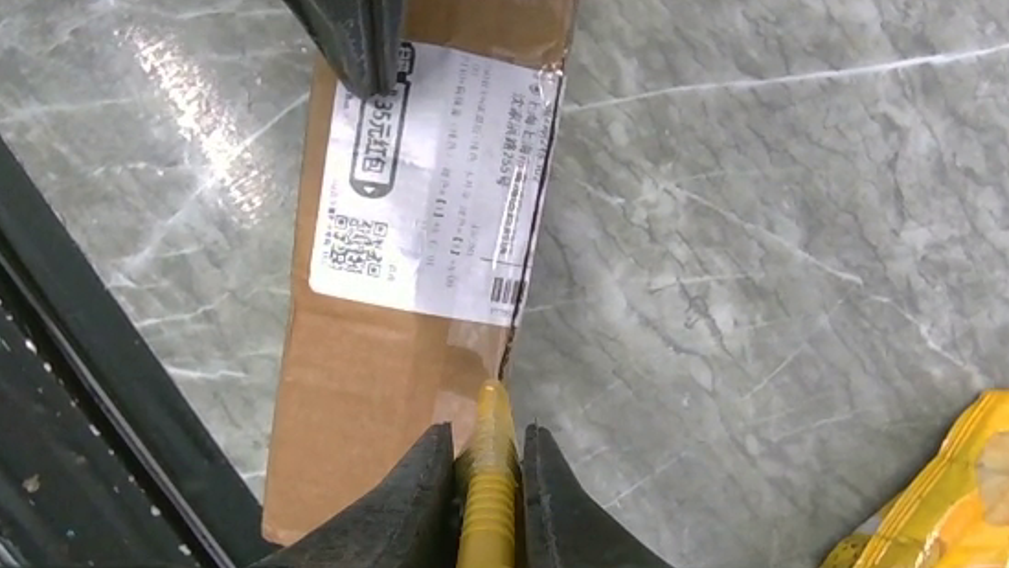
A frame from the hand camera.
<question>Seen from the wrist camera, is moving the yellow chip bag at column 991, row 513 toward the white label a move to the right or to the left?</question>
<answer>Left.</answer>
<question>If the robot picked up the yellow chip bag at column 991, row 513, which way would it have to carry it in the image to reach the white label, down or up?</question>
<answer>Up.</answer>
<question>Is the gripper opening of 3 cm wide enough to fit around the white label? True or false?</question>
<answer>False.</answer>
